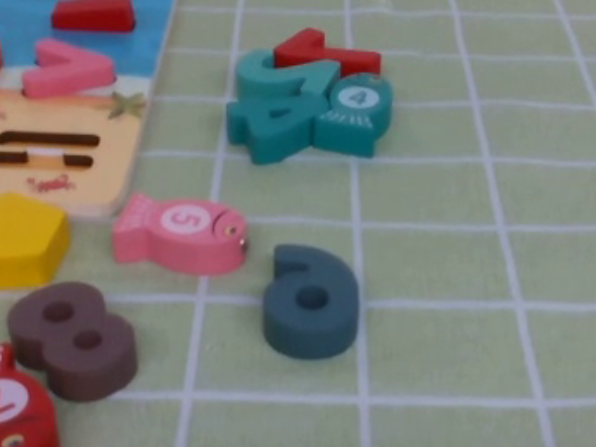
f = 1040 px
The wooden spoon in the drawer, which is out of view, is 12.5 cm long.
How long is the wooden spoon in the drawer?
The wooden spoon is 12.5 cm long.

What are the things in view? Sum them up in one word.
Toys

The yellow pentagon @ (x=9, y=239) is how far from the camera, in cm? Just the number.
37.7

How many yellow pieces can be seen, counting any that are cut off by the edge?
There is one yellow piece.

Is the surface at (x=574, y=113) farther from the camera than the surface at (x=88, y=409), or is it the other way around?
surface at (x=574, y=113)

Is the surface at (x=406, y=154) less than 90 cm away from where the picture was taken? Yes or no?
yes

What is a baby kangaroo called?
A baby kangaroo is called a joey.

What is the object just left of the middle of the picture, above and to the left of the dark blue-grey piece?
It is a pink fish-shaped piece with the number 5 on it.

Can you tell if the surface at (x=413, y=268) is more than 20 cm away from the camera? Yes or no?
yes

